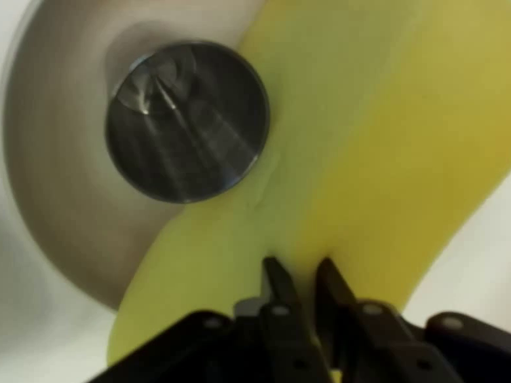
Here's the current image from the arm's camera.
Q1. The steel cup is the target. Which way does the sponge have to move in the image to reach it, right or left?
Options: right | left
A1. left

Q2. Would the gripper, opening to 1 inch, be too small for the steel cup?
Options: No | Yes
A2. Yes

